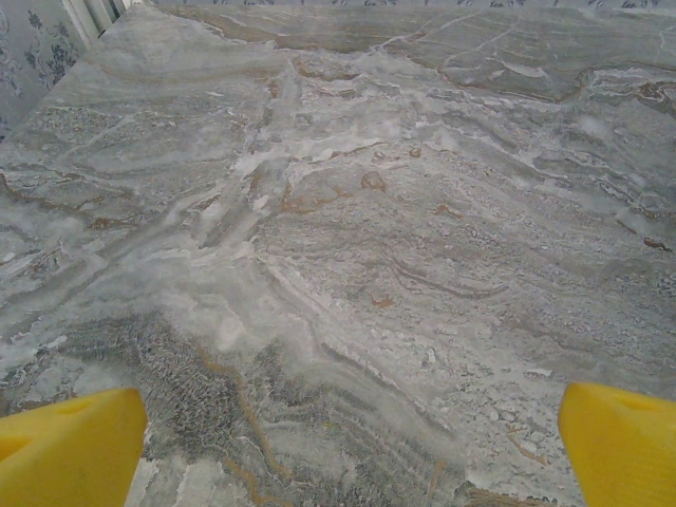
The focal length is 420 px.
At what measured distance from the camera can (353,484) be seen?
0.138m

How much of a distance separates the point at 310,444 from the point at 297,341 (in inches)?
1.58

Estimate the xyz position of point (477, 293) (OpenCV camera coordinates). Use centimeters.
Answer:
(5.9, 1.7, 18.1)

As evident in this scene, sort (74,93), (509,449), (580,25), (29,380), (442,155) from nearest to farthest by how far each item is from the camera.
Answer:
(509,449), (29,380), (442,155), (74,93), (580,25)

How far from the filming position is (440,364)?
0.532 ft

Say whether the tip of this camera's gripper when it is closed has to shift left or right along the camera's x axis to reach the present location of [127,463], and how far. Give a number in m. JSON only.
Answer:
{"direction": "left", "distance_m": 0.047}

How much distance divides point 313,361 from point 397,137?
0.479 ft

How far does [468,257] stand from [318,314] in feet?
0.245

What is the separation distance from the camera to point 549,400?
0.499 feet

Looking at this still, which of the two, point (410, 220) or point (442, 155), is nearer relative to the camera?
point (410, 220)

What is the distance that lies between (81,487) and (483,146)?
23.5cm

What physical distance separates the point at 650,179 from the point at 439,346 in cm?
15.7

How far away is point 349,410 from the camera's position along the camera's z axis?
15.3 cm

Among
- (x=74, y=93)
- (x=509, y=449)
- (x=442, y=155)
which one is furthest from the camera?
(x=74, y=93)

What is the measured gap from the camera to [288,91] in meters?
0.282

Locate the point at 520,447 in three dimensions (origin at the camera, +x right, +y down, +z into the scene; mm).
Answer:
(62, 67, 143)

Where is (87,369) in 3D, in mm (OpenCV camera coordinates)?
(-104, 47, 166)

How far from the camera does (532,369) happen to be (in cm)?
16.0

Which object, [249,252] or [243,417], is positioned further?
[249,252]

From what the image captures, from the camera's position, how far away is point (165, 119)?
0.268 meters

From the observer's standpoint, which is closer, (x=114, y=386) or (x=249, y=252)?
(x=114, y=386)

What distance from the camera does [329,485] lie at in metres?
0.138

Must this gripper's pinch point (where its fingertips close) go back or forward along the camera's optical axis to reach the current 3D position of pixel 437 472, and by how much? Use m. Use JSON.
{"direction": "forward", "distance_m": 0.047}

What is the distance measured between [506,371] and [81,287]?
189 mm

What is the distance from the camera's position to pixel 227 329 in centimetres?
17.5

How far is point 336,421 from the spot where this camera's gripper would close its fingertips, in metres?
0.064

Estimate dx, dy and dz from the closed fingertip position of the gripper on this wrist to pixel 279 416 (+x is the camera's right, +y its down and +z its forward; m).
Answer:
(-0.025, 0.025, 0.060)
